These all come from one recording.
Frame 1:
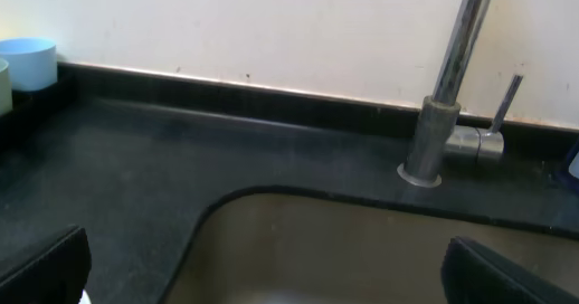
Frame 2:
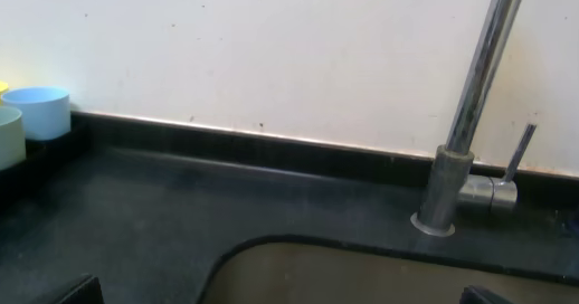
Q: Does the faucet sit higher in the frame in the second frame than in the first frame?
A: no
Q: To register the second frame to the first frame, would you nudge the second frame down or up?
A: up
